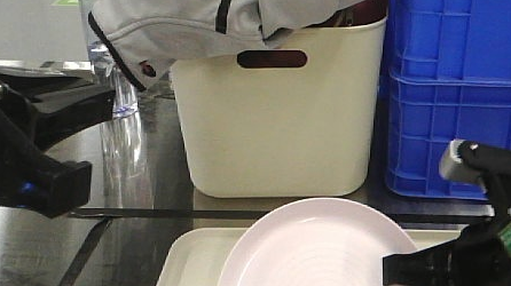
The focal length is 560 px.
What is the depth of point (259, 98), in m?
0.64
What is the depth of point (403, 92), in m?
0.65
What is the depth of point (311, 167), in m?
0.68
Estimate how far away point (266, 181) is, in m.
0.69
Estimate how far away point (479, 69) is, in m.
0.63
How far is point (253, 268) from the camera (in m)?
0.50
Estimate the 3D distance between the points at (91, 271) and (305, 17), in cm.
35.8
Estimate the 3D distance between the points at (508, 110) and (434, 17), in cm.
14.6
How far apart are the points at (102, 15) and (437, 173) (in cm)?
42.2
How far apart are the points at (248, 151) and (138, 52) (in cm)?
20.0
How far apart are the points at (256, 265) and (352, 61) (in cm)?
24.1
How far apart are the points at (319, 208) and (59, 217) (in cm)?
35.4
